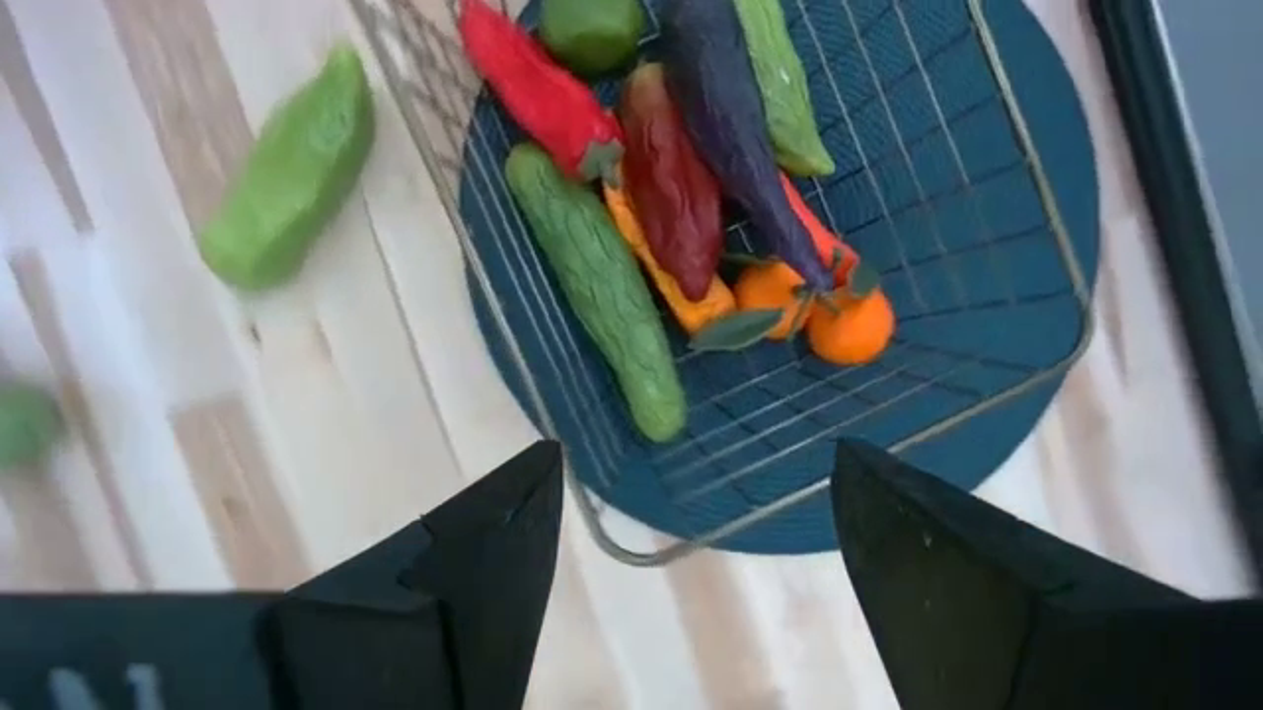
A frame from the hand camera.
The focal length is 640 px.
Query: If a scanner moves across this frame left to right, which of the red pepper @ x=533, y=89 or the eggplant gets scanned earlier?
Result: the red pepper
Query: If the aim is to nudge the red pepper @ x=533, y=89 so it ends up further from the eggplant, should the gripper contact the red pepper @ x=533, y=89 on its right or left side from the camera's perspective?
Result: right
